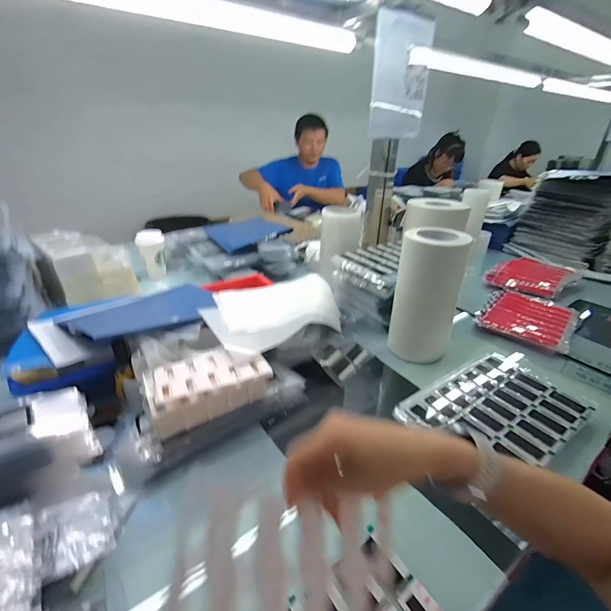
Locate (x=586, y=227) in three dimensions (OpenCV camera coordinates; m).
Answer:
(1.172, -0.325, 1.324)

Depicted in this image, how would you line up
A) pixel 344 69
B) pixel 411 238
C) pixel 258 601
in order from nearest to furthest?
pixel 258 601 < pixel 411 238 < pixel 344 69

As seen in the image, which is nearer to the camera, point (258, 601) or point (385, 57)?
point (258, 601)

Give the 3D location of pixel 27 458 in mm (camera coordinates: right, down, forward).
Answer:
(-336, 185, 385)

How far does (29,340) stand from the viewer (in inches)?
23.56

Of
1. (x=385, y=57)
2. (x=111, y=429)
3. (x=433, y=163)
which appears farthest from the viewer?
(x=433, y=163)

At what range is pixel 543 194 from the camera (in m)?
1.385

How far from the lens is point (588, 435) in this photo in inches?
21.84

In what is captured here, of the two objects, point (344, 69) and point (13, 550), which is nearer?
point (13, 550)

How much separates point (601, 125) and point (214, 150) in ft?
8.769

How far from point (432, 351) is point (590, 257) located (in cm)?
114.3

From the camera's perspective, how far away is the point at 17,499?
38.1 centimetres

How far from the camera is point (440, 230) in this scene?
0.666 meters

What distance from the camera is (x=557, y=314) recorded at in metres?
0.876

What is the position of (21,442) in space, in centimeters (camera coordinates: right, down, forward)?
(-34.0, 16.4, 38.1)

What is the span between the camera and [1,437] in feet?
1.236

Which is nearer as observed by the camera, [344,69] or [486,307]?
[486,307]

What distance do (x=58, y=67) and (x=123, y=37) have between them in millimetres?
450

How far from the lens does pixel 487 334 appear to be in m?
0.828

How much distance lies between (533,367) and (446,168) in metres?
2.045

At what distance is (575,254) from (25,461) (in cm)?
183.6

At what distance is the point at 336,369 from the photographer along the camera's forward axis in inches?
26.50

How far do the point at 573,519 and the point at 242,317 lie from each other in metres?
0.548
